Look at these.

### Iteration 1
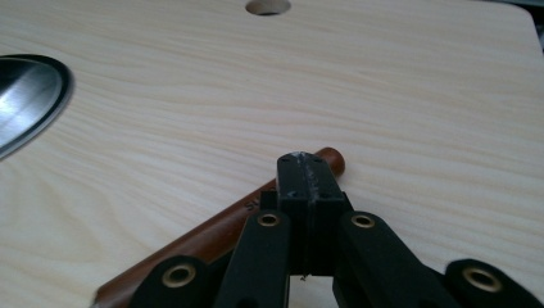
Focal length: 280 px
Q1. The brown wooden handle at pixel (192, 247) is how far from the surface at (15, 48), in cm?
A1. 30.1


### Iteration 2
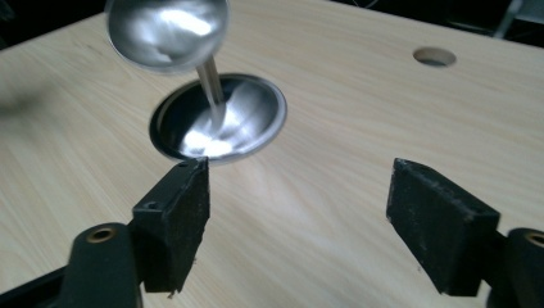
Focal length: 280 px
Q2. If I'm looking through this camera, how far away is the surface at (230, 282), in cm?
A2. 18.7

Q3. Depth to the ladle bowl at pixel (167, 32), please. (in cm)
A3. 22.6

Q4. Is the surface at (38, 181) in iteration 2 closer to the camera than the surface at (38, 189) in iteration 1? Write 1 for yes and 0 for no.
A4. 0

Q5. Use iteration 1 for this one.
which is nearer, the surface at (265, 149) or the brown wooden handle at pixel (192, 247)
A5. brown wooden handle at pixel (192, 247)

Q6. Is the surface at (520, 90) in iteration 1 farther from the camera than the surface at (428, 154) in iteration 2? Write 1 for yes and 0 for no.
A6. 0

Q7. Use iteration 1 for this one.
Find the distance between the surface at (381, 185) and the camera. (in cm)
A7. 15.1

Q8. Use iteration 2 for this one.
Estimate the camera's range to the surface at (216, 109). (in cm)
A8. 29.9

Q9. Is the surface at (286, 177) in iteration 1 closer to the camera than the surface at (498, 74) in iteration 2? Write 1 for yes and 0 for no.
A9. 1

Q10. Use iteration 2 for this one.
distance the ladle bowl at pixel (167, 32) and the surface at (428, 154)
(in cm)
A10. 24.5

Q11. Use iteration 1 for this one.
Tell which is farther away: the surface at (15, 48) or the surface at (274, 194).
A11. surface at (15, 48)

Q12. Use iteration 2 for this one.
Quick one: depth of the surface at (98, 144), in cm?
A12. 28.9

